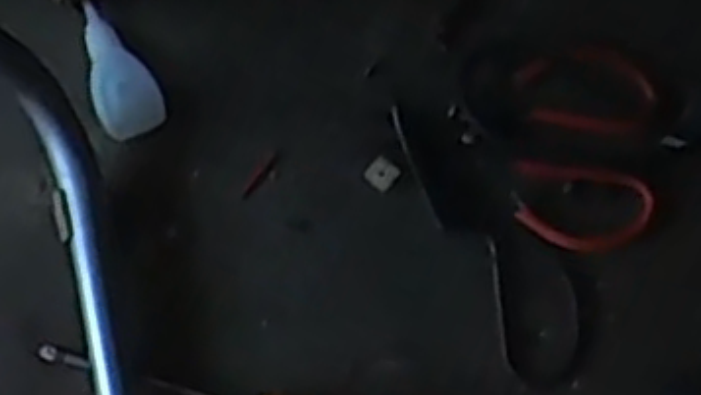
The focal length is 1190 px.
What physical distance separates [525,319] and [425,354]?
5.7 centimetres

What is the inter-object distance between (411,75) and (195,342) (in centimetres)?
19.0

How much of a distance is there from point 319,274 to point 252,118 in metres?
0.09

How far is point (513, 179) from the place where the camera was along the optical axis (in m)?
0.65

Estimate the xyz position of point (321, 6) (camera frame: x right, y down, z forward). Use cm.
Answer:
(-1.6, -10.7, 67.3)

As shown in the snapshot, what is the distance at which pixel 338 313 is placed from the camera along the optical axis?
2.093 feet

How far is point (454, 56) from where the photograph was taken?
67.8 cm

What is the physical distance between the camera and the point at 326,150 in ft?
2.16

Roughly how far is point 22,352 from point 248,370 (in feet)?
0.38

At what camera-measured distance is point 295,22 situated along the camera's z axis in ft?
2.20

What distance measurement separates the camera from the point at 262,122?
25.91 inches

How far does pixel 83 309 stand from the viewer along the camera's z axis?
2.039 feet

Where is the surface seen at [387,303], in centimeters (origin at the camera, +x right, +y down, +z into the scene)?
(2.0, 5.7, 63.9)

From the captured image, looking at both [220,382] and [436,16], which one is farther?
[436,16]

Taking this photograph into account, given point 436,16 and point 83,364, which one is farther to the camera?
point 436,16

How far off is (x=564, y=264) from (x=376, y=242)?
10.4 cm

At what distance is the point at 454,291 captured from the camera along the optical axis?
640 mm

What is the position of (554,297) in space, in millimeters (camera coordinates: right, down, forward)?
(111, 54, 639)

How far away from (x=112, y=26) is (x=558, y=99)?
9.87 inches

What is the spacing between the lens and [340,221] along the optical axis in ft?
2.13
